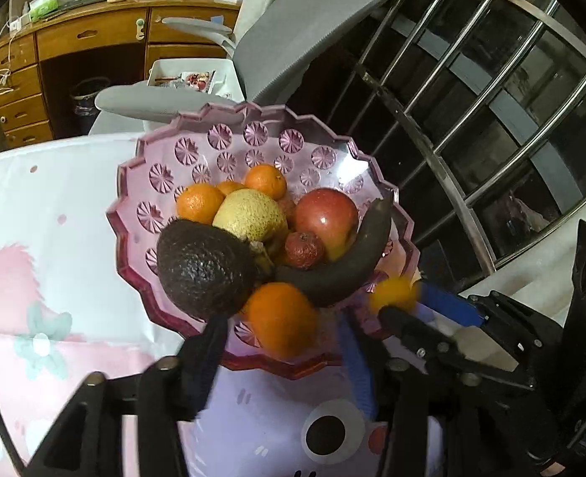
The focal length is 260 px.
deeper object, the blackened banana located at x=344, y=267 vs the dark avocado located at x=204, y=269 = The blackened banana.
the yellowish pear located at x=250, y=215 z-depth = 7 in.
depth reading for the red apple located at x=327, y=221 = 9 in.
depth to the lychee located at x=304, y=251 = 8 in.
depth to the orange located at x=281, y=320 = 6 in.
